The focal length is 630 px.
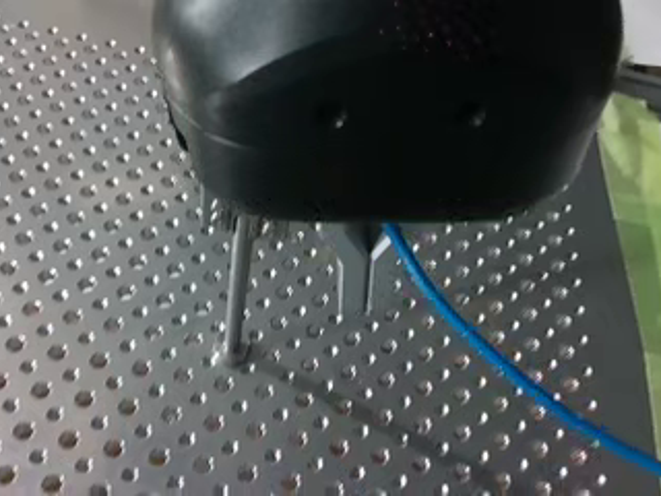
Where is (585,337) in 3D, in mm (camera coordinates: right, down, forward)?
(145, 51, 359)

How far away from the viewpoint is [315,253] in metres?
0.361

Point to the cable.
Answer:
(494, 362)

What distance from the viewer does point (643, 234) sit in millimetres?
415

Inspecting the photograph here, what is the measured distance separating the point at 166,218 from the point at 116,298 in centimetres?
5.8

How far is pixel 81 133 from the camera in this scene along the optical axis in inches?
15.05

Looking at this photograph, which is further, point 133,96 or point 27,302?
point 133,96

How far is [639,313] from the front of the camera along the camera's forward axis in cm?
37.6

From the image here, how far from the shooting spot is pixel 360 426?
0.304 meters

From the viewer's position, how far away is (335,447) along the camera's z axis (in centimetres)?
29.6

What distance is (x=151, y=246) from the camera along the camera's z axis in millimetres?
343

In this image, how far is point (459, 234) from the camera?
15.24 inches

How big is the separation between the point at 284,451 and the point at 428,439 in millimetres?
72

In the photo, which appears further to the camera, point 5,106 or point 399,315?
point 5,106

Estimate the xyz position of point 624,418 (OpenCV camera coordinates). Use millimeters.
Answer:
(155, 90, 333)

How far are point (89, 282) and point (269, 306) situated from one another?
0.095m

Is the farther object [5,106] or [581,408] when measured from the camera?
[5,106]

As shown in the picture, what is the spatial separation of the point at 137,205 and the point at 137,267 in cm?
4.3

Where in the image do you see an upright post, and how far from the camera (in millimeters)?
(236, 296), 270 millimeters
